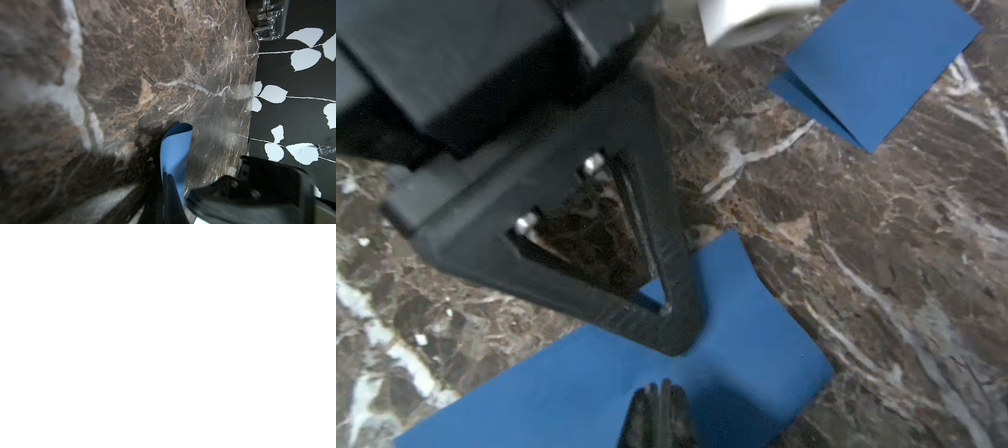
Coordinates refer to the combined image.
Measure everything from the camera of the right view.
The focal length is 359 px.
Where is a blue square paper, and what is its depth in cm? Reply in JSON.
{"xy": [546, 421], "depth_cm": 11.0}
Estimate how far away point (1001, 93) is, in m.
0.183
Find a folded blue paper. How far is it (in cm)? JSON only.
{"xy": [878, 55], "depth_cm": 18.1}
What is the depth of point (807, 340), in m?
0.121
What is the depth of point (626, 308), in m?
0.105
